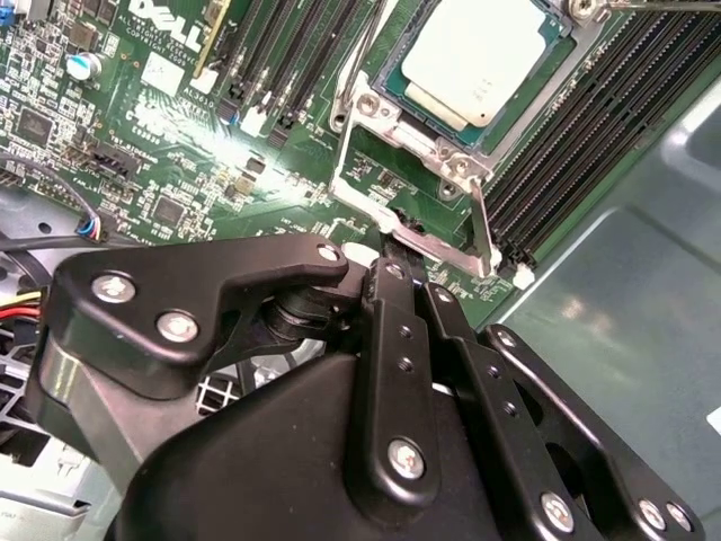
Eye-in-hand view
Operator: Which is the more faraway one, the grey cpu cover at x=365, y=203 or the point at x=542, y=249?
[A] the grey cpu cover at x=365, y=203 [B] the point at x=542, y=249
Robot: B
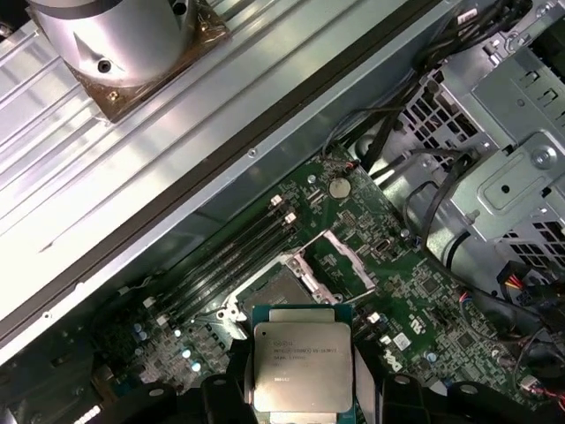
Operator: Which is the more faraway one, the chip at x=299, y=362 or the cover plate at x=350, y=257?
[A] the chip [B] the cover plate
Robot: B
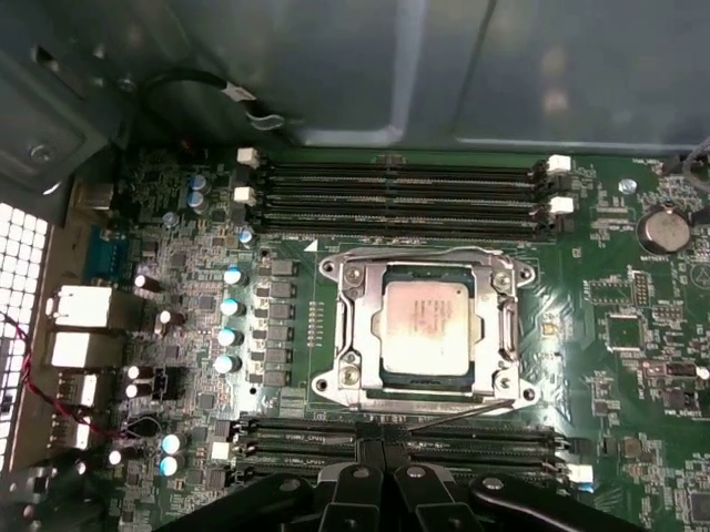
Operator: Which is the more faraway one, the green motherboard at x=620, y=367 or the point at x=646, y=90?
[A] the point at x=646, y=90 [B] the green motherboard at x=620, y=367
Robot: B
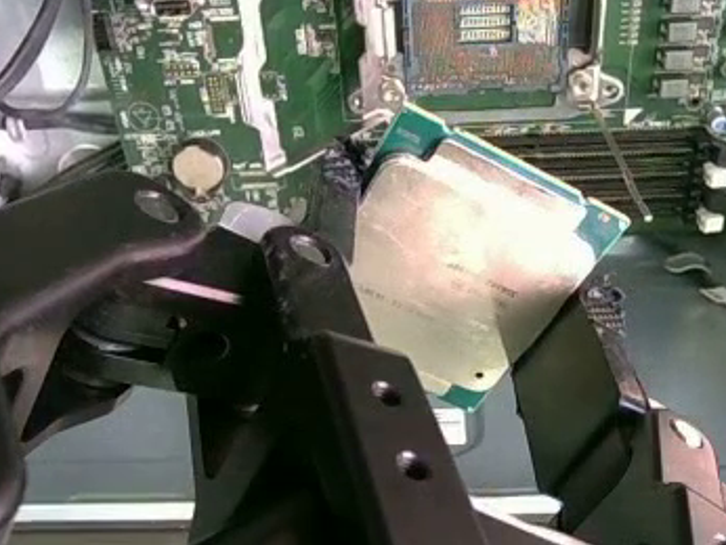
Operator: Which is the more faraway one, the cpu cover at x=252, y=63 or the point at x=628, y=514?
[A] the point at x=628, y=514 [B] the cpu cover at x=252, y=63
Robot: B
